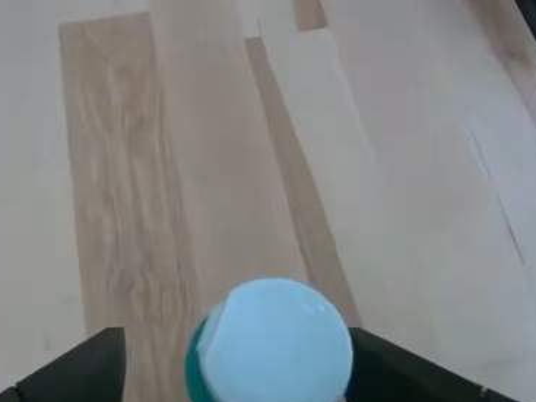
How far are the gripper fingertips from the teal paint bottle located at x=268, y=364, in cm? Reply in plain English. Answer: The teal paint bottle located at x=268, y=364 sits 2.8 centimetres from the gripper's fingertips.
